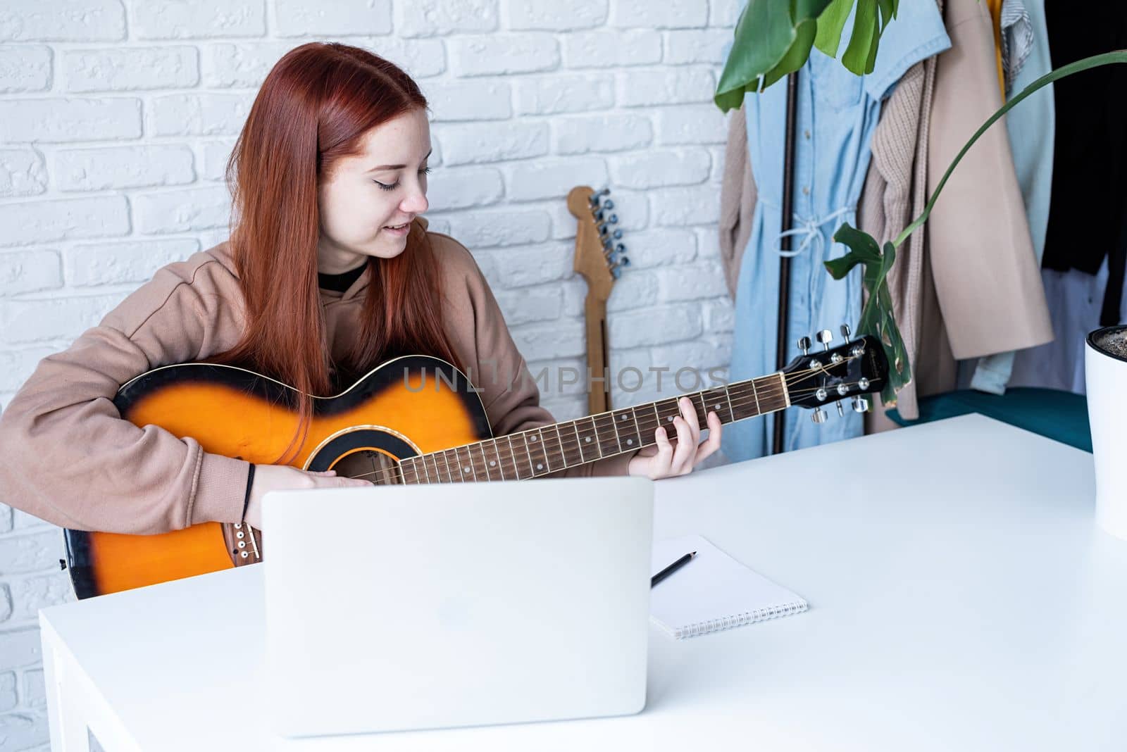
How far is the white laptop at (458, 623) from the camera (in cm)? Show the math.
Edges: (265, 616), (648, 599)
Physical size: about 30.3 cm
Apparent size = sqrt((648 - 265)^2 + (616 - 599)^2) = 383 px
Focal length: about 1050 px
Depth = focal length * physical size / apparent size = 1050 * 30.3 / 383 = 83.1 cm
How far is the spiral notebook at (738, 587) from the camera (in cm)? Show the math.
Edges: (652, 621), (795, 592)
Physical size: about 14.8 cm
Apparent size = sqrt((795 - 652)^2 + (621 - 592)^2) = 146 px
Depth = focal length * physical size / apparent size = 1050 * 14.8 / 146 = 106.4 cm
